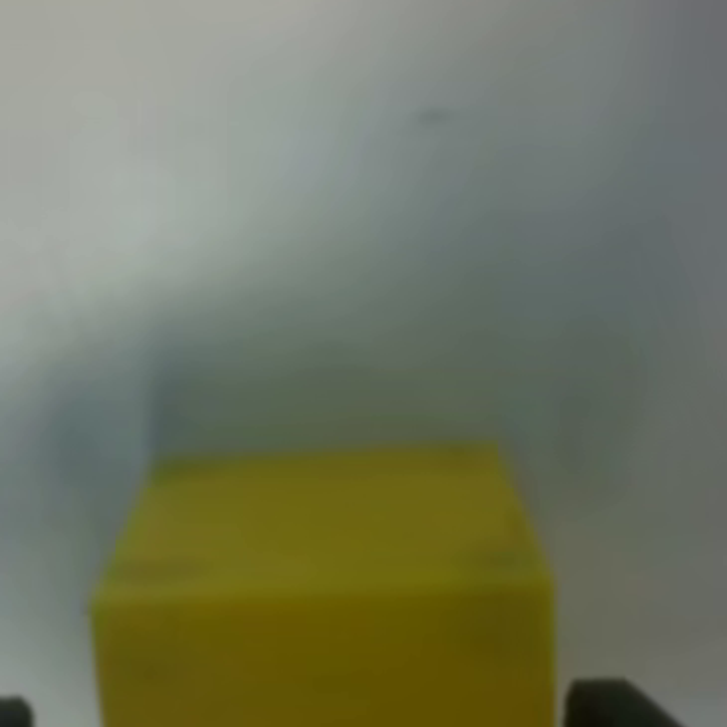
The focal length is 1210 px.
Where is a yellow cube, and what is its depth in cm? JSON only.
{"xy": [323, 696], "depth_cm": 10.3}
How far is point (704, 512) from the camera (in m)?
0.13
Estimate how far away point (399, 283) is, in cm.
13.0
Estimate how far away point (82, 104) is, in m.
0.13
